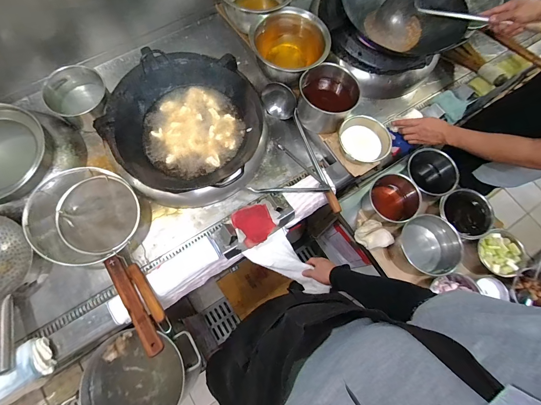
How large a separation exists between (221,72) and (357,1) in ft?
1.92

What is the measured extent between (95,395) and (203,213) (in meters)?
0.65

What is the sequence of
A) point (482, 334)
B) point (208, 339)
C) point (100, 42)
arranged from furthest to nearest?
point (208, 339) > point (100, 42) > point (482, 334)

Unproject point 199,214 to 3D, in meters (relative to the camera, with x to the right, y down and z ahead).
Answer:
(-0.239, 0.039, 0.934)

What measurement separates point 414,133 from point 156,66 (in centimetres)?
86.4

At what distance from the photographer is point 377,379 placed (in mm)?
275

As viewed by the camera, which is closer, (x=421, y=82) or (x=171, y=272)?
(x=171, y=272)

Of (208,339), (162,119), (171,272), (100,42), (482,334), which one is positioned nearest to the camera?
(482,334)

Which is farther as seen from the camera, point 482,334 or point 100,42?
point 100,42

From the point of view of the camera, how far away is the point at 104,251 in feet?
2.73

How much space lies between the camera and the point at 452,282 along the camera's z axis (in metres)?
0.80

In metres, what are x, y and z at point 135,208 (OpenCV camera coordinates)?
(-0.424, 0.019, 0.869)

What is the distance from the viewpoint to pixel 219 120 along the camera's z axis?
893 millimetres

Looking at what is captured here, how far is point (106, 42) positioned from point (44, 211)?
28.03 inches

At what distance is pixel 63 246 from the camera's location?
0.86 metres

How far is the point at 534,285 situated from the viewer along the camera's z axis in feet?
2.64

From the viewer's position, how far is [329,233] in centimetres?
136.6

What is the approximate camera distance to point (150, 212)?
0.93 m

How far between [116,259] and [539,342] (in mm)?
884

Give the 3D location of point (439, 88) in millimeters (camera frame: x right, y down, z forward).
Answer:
(692, -467, 1134)

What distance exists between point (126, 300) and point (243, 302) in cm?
89.6

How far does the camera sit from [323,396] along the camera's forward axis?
29.1 centimetres

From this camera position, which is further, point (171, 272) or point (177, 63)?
point (177, 63)
